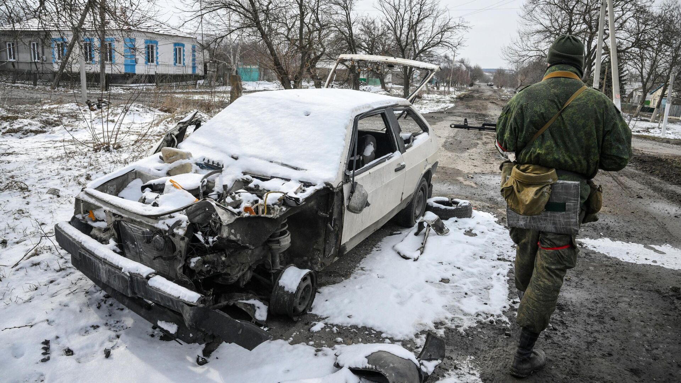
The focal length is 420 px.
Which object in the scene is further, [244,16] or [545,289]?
[244,16]

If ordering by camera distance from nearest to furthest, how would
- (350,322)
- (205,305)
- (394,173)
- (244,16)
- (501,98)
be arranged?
(205,305)
(350,322)
(394,173)
(244,16)
(501,98)

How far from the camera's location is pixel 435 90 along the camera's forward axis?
67.4m

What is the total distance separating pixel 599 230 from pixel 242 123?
4.64 m

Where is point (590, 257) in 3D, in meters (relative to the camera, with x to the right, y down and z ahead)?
(2.73, 0.72, 4.62)

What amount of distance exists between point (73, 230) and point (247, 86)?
119ft

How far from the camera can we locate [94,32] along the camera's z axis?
23.1 ft

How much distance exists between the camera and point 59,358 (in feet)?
8.65

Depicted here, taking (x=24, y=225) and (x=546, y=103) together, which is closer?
(x=546, y=103)

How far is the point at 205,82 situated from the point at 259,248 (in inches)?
831

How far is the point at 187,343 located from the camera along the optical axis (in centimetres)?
284

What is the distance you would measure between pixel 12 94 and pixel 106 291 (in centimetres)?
2097

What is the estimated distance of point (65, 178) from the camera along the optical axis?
628 cm

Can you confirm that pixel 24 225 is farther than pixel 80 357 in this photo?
Yes

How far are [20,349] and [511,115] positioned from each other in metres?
3.53

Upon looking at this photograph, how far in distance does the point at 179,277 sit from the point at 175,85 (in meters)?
15.3

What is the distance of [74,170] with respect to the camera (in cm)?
674

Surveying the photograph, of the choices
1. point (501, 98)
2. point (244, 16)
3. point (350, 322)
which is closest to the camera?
point (350, 322)

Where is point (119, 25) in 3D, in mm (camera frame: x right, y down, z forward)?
(-3621, -2727, 6898)

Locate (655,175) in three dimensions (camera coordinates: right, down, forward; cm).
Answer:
(689, -36, 920)

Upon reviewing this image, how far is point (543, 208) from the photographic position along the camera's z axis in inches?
104

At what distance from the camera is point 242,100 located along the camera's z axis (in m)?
4.51

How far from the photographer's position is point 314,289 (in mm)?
3365
